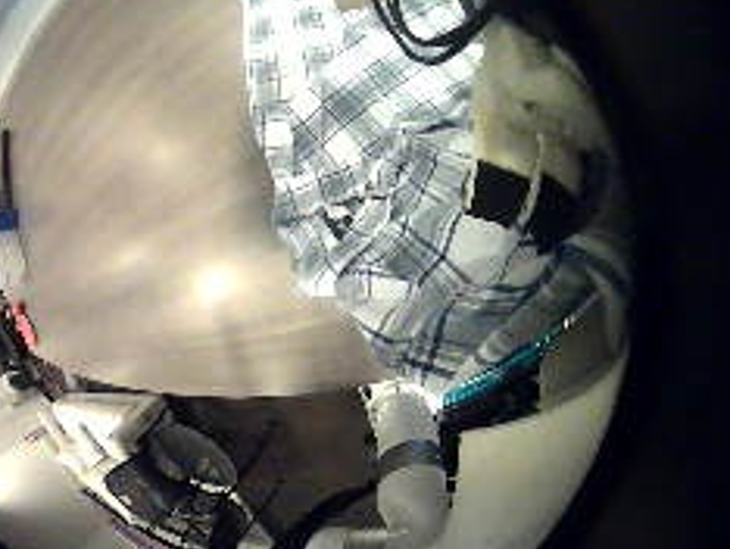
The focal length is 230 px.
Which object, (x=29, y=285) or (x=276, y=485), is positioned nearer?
(x=29, y=285)

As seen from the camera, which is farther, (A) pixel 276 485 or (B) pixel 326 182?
(A) pixel 276 485

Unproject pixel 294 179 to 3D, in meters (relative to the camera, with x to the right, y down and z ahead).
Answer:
(-0.068, -0.105, 0.245)

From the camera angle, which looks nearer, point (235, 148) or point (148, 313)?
point (235, 148)

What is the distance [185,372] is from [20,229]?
0.741 m

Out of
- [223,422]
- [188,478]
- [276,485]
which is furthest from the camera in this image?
[276,485]

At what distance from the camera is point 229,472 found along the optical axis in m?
0.796

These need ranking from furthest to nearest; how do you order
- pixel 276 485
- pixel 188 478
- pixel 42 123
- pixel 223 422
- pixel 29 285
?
pixel 276 485 → pixel 223 422 → pixel 188 478 → pixel 29 285 → pixel 42 123

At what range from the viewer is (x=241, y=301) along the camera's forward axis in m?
0.273

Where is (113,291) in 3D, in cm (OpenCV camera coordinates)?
(-42.2, 3.4, 24.2)

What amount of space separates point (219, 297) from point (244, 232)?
0.100 meters

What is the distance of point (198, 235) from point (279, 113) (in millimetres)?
185

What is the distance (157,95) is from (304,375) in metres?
0.463

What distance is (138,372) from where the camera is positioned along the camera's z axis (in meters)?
0.286

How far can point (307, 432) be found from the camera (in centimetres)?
127.3

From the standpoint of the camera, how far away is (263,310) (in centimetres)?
27.9

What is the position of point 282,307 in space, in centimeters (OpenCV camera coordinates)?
(-9.8, 4.1, 28.1)

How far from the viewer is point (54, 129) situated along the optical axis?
0.129m

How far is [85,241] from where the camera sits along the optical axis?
0.685ft

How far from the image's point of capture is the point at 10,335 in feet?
1.528

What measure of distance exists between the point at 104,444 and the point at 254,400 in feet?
4.478

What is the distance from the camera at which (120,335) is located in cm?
26.3

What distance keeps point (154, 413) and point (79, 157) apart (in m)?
1.546
